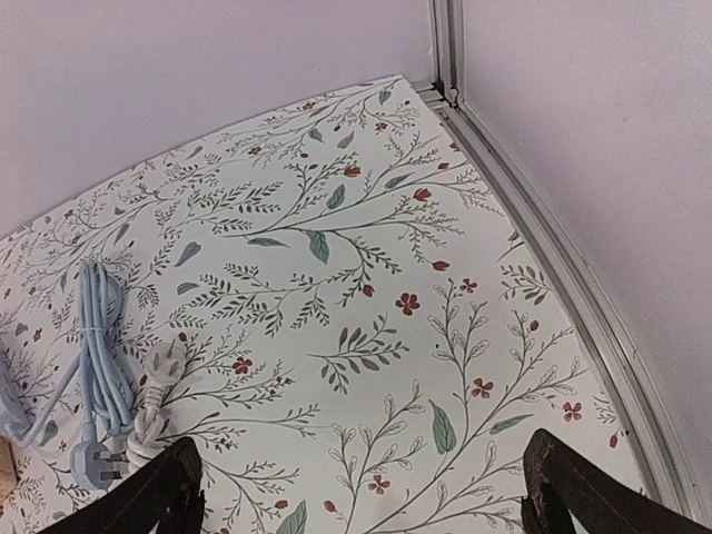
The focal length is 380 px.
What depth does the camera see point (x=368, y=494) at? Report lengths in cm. Approximately 19.8 centimetres
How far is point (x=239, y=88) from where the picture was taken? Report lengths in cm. Approximately 41.6 centimetres
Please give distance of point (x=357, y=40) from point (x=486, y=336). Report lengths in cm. Approximately 36.7 centimetres
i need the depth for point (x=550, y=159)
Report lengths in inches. Approximately 12.1 inches
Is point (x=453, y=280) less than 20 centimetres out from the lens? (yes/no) No
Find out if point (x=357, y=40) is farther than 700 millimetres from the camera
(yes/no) No
